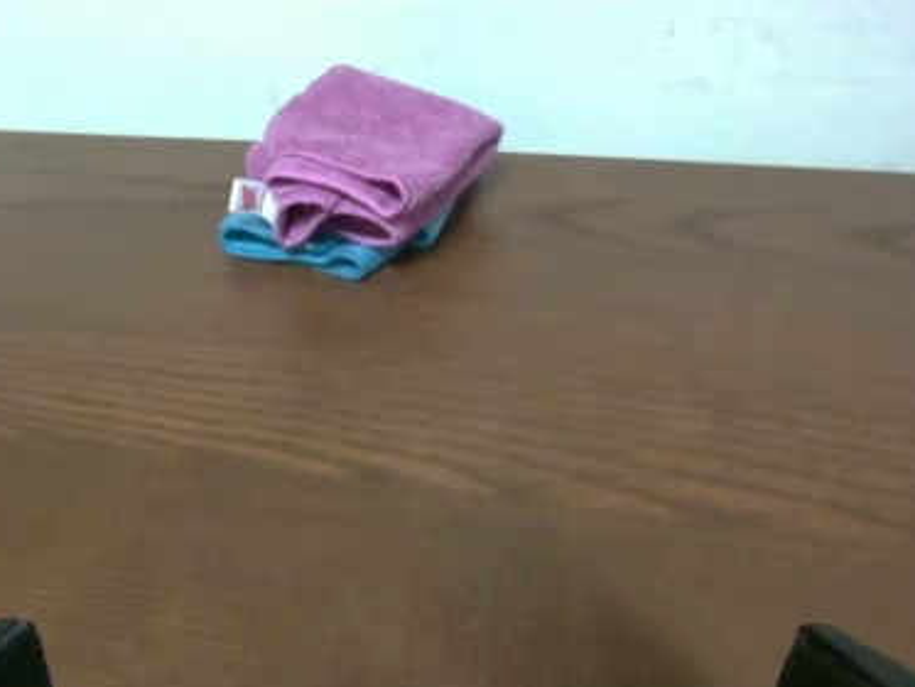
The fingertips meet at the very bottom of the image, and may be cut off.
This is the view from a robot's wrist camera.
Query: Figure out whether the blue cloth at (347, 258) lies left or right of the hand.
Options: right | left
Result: left
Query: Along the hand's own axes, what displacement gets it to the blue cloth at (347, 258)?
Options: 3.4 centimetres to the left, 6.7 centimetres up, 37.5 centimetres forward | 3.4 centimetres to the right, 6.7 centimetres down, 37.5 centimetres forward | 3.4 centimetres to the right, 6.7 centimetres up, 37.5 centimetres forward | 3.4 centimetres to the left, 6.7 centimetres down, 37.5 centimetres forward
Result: 3.4 centimetres to the left, 6.7 centimetres down, 37.5 centimetres forward
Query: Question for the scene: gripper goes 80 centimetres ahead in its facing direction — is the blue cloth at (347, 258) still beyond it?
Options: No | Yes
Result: No
